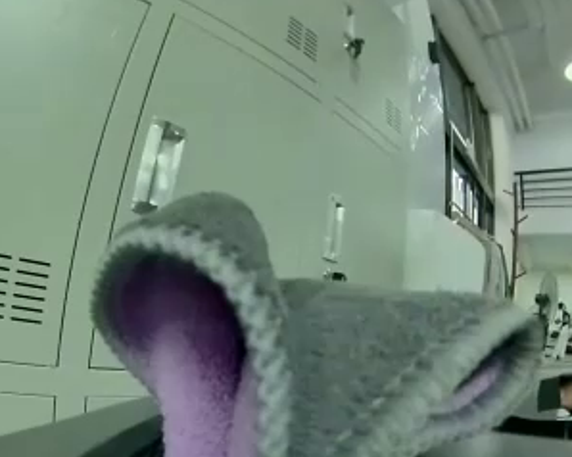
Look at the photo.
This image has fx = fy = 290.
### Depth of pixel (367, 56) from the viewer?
I'd say 594mm.

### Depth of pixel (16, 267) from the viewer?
I'd say 187mm.

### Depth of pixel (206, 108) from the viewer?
I'd say 327mm.

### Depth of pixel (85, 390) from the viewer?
I'd say 219mm.

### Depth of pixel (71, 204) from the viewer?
I'd say 224mm.

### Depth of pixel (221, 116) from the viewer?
I'd say 341mm.

